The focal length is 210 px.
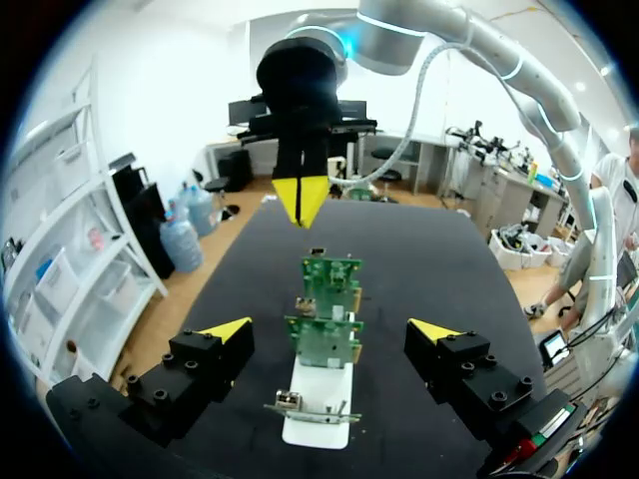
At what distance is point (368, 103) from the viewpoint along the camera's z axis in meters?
2.155

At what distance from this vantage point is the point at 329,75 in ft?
0.446

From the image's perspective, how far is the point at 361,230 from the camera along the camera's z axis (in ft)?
1.734

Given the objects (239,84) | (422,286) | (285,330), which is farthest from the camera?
(239,84)

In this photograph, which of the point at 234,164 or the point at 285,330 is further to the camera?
the point at 234,164

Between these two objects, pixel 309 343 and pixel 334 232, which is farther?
pixel 334 232

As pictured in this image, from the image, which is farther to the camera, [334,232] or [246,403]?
[334,232]

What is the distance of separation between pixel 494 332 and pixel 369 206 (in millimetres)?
489

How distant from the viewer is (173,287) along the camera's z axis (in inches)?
49.84

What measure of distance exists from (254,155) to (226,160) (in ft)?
1.751

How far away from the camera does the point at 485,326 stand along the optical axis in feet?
0.936

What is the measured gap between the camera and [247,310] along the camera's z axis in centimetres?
33.7

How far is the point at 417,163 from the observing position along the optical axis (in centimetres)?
218.6

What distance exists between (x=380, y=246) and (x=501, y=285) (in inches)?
12.34

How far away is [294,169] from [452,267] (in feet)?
1.344

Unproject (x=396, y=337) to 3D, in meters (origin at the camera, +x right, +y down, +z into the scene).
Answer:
(0.107, 0.146, 0.295)

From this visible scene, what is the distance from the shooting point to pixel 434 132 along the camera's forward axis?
218.4 cm

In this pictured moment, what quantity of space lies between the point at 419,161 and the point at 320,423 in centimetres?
255.3

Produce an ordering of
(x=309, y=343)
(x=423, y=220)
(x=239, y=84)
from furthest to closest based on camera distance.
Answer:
1. (x=239, y=84)
2. (x=423, y=220)
3. (x=309, y=343)

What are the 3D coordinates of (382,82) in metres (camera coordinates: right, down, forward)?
(0.666, -1.992, 1.963)

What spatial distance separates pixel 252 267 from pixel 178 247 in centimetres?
127.8

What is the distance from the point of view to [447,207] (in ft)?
7.206

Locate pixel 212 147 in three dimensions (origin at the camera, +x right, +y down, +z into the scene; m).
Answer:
(-1.447, -1.211, 2.134)
